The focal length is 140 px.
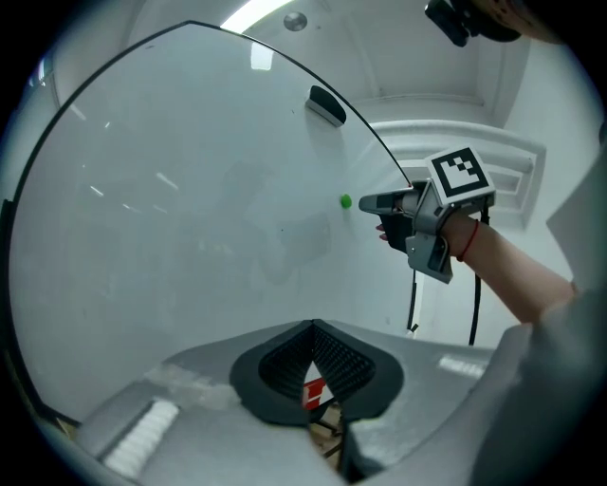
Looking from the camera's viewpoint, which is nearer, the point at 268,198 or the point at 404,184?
the point at 268,198

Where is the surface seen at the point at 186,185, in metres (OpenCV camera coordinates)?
(-0.136, -0.068, 0.130)

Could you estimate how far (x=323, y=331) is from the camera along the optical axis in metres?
0.09

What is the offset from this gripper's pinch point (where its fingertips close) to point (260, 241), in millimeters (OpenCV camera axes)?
(-66, -57, 72)

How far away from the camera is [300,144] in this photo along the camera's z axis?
231mm

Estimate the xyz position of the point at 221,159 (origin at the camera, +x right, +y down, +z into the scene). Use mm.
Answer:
(-108, -110, 154)

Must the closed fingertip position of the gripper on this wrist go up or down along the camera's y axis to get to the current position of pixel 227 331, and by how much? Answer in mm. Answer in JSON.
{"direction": "down", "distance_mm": 53}

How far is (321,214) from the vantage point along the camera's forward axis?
0.823 ft

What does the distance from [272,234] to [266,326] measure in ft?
0.41

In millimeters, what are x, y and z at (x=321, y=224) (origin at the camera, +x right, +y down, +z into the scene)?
(28, -35, 248)

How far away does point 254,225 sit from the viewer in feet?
0.58

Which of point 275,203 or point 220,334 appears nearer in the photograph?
point 220,334

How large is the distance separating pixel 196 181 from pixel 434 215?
27.2 centimetres

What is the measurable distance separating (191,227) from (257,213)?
82 mm

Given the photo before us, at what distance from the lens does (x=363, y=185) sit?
1.149 feet

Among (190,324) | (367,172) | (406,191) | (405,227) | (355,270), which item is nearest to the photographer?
(190,324)

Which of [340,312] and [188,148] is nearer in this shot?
[188,148]

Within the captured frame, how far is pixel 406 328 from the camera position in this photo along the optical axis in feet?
1.86

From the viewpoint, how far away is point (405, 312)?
54.1cm

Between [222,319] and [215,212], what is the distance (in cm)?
12.7

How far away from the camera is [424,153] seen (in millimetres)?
687

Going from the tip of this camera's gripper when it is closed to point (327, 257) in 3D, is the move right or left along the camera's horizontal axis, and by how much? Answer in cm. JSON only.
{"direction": "right", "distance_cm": 3.2}

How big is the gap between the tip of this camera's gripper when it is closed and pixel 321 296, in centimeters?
13.4

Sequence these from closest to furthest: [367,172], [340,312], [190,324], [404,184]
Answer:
[190,324] < [340,312] < [367,172] < [404,184]

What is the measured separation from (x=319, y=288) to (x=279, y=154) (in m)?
0.23

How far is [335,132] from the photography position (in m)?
0.30

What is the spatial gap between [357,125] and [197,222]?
1.728ft
